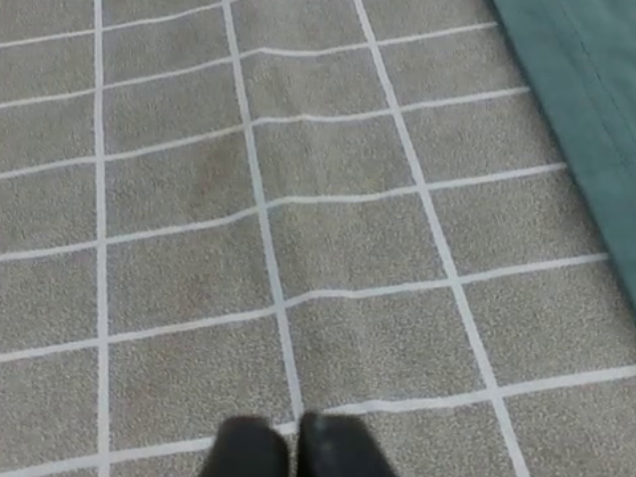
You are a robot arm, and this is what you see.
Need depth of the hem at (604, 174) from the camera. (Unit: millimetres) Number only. 344
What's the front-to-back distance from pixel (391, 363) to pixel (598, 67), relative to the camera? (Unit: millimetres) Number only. 84
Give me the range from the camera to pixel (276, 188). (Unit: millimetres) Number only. 353
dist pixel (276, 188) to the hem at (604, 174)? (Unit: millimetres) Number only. 94
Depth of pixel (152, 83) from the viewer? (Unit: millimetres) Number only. 401
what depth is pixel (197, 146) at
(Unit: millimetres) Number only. 372
